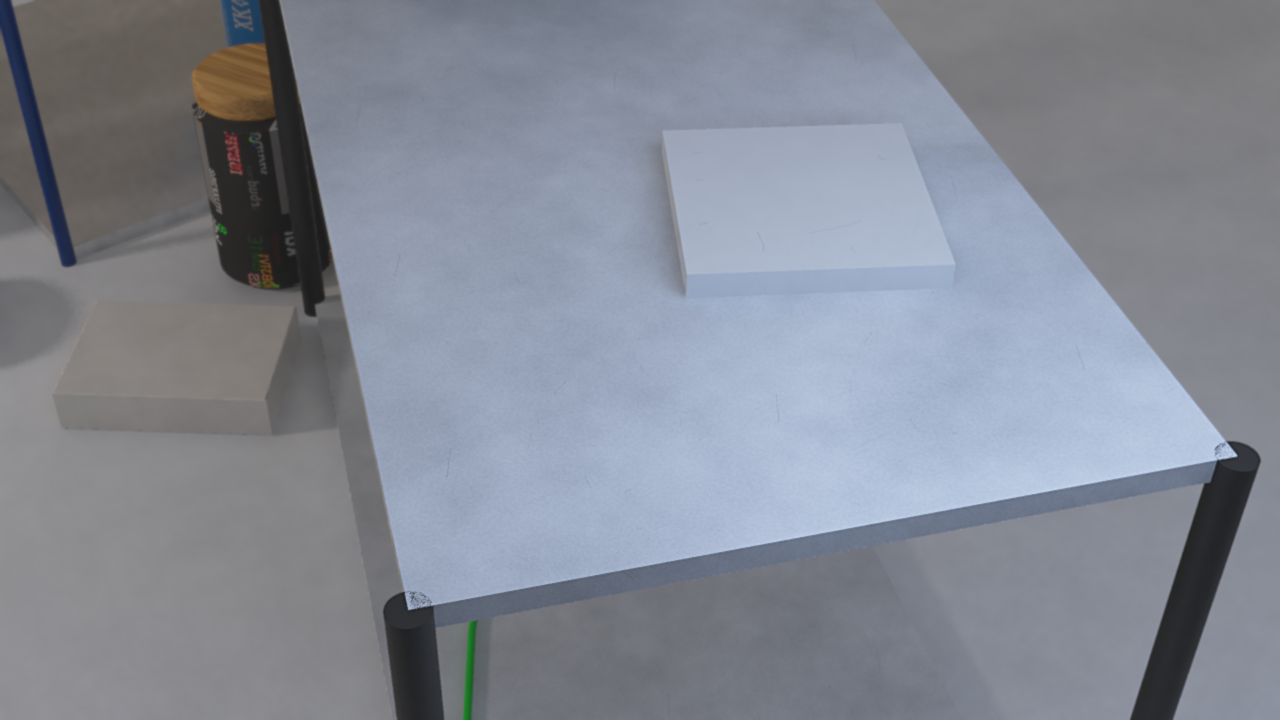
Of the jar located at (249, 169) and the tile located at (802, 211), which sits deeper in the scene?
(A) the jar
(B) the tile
A
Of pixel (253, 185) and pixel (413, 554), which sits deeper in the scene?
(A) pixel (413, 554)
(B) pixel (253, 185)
B
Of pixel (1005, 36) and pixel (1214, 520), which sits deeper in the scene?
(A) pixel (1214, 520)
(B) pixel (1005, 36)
B
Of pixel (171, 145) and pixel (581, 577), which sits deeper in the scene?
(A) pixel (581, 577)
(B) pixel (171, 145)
B
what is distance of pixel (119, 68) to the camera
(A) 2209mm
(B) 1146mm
B
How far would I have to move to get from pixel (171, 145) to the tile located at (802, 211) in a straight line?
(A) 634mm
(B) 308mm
A
